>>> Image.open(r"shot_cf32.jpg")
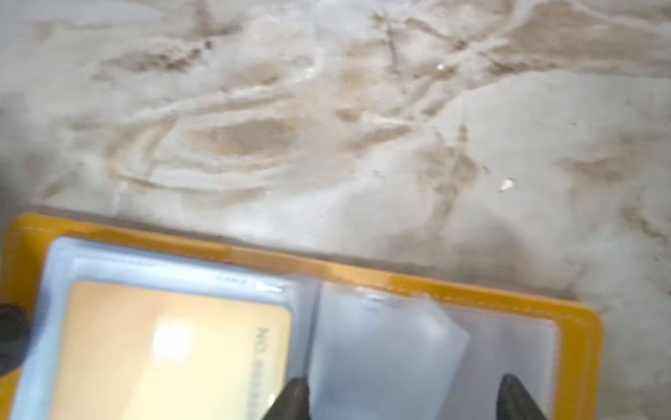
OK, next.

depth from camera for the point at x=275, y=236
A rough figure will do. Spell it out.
One hundred eighteen millimetres.
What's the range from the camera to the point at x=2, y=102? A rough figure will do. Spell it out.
One hundred twenty-six millimetres.
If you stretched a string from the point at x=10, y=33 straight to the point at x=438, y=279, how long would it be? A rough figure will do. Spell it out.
One hundred thirty-three millimetres.
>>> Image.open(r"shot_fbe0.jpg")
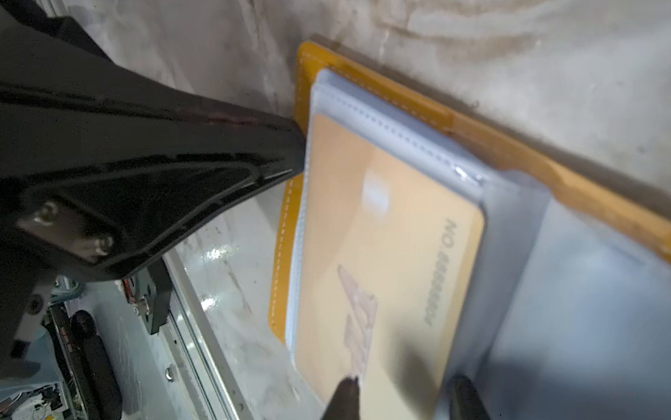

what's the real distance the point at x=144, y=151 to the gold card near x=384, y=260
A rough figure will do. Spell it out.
Sixty-four millimetres.
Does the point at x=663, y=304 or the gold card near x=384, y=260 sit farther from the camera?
The gold card near x=384, y=260.
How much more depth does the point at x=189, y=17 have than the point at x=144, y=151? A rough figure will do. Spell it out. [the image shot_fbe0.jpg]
Seventy-two millimetres.
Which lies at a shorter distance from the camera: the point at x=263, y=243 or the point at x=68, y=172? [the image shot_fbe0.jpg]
The point at x=68, y=172.
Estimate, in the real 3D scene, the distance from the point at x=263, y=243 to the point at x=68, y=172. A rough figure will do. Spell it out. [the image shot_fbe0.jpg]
Seventy-eight millimetres.
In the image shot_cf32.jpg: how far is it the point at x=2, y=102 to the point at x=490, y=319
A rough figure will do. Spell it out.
One hundred forty-four millimetres.
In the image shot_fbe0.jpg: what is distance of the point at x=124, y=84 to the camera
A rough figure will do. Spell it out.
One hundred fourteen millimetres.
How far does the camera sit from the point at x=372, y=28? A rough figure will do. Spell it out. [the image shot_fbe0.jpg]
Ninety-eight millimetres.
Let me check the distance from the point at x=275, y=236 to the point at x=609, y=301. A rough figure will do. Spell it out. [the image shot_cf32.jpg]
Ninety-four millimetres.
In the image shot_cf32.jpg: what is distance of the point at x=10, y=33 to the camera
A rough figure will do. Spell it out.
One hundred twenty-five millimetres.
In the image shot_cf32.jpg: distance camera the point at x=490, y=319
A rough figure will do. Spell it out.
One hundred eleven millimetres.
